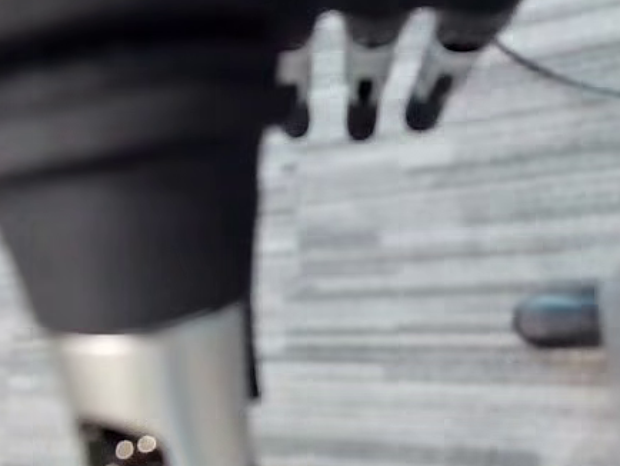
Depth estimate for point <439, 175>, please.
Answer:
Estimated at 23.9 in.
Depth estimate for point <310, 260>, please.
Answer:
Estimated at 25.9 in.
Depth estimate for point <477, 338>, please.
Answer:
Estimated at 21.8 in.
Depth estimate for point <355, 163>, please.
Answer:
Estimated at 26.0 in.
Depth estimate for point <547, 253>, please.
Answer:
Estimated at 21.2 in.
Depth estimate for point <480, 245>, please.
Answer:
Estimated at 22.4 in.
